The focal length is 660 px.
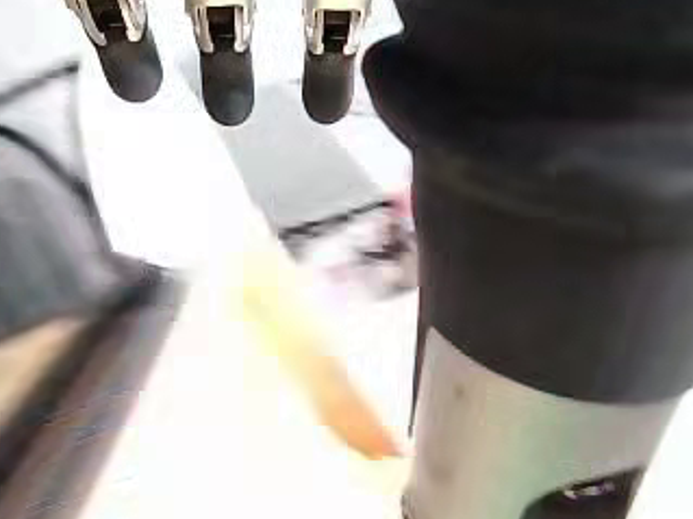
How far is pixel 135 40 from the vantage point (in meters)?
0.156

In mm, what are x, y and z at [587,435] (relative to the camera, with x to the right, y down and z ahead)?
(29, 21, 82)

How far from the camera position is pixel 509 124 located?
0.205 ft

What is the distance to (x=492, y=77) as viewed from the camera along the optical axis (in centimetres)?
6.2

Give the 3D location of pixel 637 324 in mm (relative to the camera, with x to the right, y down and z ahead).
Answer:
(30, 7, 71)

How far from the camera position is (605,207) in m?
0.061

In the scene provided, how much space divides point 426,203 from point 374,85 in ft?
0.048

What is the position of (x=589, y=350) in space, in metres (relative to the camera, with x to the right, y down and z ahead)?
(0.026, 0.010, 0.074)

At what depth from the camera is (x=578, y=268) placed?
0.068 meters

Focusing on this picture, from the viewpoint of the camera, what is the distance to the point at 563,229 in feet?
0.217

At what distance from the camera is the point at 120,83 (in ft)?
0.540

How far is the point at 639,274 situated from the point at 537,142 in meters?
0.018

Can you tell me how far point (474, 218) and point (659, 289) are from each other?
19 millimetres

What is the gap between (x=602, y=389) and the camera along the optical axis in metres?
0.077

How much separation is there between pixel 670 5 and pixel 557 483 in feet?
0.199

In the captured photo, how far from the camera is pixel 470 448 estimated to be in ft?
0.293
